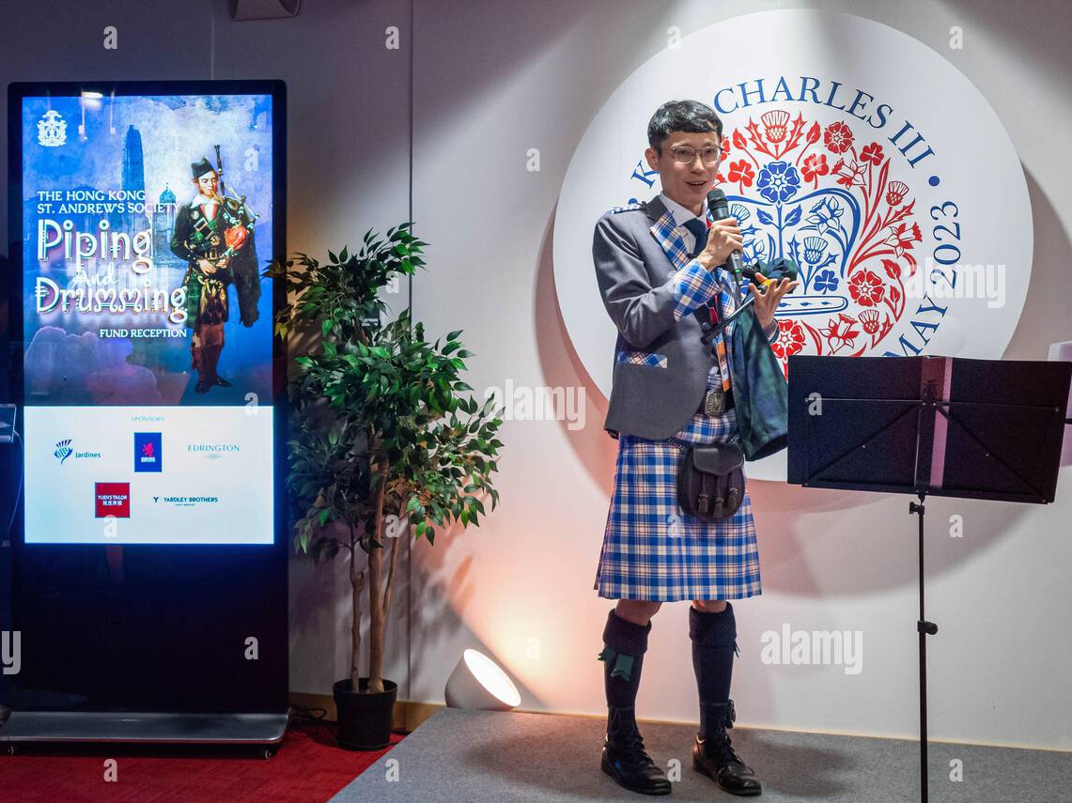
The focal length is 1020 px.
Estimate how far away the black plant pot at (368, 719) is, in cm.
357.4
